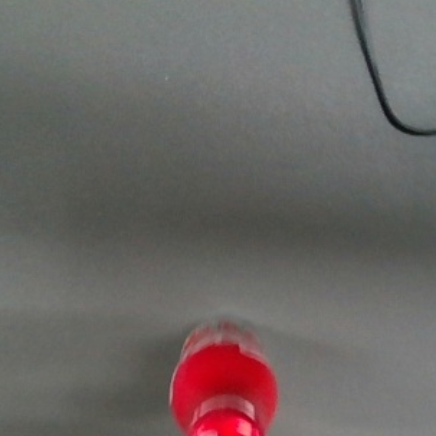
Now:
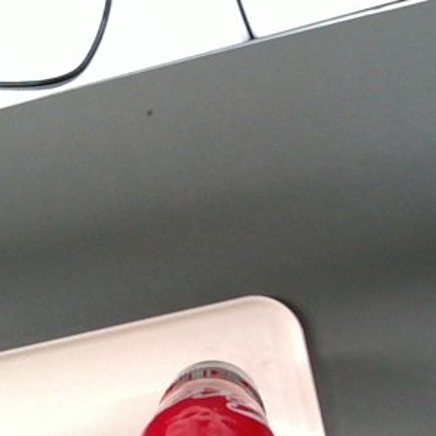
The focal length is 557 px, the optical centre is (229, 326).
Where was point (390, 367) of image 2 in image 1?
out of view
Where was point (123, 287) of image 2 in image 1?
out of view
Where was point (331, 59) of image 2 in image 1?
out of view
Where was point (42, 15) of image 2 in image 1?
out of view
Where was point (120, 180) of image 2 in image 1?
out of view
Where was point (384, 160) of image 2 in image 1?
out of view
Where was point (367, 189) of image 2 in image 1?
out of view
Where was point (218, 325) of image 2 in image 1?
out of view
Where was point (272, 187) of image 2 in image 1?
out of view
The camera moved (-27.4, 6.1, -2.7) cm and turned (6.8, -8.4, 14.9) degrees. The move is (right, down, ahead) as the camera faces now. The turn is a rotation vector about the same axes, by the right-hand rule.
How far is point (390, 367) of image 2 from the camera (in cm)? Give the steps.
Same point in image 1: out of view, so can't triangulate
Estimated depth ≈ 40.9 cm
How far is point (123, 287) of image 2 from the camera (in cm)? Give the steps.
Same point in image 1: out of view, so can't triangulate
Estimated depth ≈ 42.5 cm
